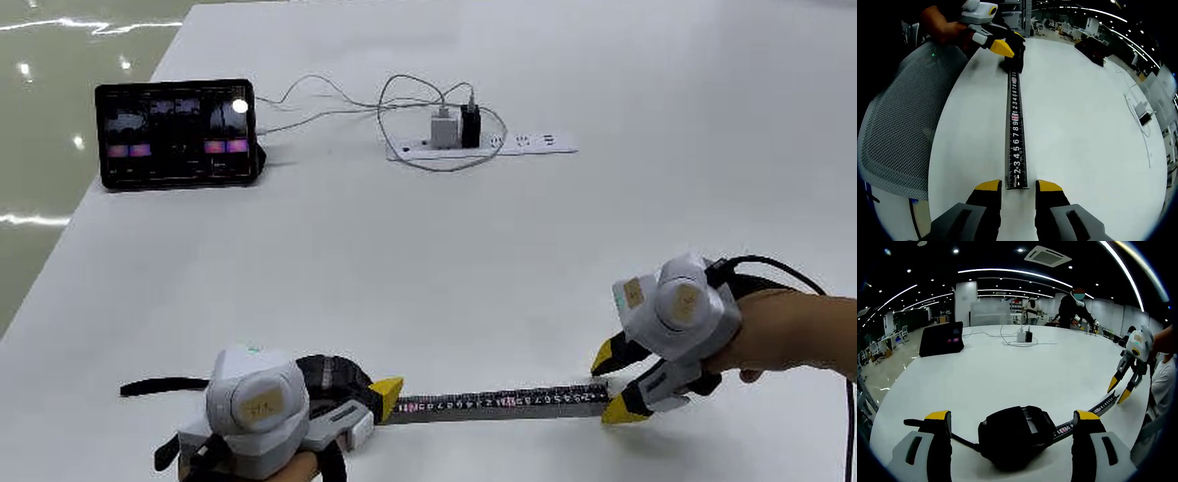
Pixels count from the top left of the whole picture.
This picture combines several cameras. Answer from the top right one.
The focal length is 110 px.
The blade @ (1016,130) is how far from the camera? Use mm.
147 millimetres

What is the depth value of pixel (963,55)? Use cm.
28.9 centimetres

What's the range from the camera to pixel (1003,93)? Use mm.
193 millimetres

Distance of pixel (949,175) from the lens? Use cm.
12.4 centimetres

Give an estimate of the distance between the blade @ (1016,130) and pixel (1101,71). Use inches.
15.5 inches

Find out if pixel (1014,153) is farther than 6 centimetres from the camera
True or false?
true

